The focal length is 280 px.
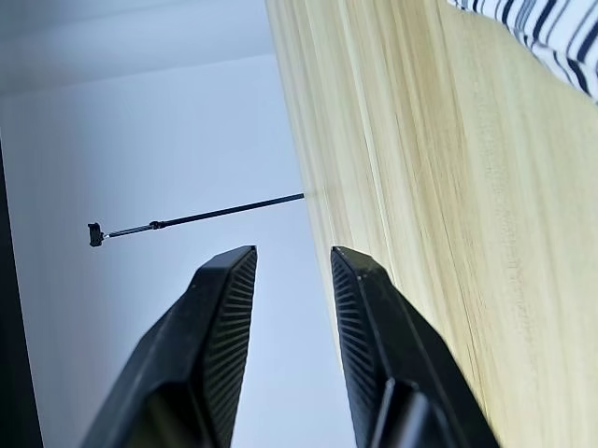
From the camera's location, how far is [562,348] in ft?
0.46

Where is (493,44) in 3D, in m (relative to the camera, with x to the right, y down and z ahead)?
(0.100, -0.101, 0.145)

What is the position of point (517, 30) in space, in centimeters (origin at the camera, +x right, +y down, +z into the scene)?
(9.8, -9.4, 12.6)

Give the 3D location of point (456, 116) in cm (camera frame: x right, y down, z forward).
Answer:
(10.0, -8.0, 18.3)

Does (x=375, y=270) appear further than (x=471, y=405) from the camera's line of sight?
Yes

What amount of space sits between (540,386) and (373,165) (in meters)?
0.24

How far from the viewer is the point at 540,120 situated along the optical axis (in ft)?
0.42

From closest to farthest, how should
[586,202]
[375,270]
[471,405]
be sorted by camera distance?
[471,405], [375,270], [586,202]

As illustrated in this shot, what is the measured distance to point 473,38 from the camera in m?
0.16

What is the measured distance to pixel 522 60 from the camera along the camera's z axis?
0.13 m

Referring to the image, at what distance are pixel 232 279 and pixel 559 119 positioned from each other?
5.95 inches

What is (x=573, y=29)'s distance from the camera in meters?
0.10

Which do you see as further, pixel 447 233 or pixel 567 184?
pixel 447 233

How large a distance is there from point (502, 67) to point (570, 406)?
0.571 ft

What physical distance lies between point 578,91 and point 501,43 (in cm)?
5.0

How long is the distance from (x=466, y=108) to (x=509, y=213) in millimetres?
69

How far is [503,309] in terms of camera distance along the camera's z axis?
174 millimetres

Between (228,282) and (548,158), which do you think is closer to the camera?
(228,282)

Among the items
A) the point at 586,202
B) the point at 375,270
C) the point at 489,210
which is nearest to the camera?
the point at 375,270

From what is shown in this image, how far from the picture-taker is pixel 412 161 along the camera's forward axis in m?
0.24

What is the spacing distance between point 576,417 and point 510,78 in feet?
0.56

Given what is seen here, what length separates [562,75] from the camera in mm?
114

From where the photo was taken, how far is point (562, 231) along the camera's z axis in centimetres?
12.9
